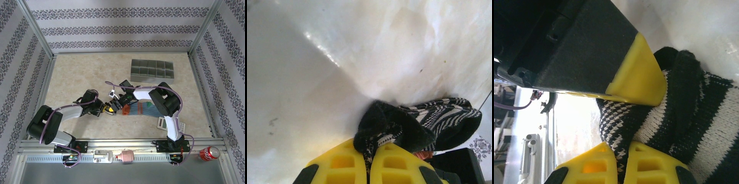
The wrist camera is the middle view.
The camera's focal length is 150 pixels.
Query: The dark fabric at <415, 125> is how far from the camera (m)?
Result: Roughly 0.089 m from the viewpoint.
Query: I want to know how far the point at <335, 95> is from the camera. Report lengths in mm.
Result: Around 63 mm.
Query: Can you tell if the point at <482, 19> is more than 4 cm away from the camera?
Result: Yes.
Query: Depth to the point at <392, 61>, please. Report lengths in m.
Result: The depth is 0.070 m.
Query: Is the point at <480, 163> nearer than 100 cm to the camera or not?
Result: Yes.
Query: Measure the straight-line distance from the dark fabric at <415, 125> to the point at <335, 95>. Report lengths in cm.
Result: I'd say 5.2 cm.
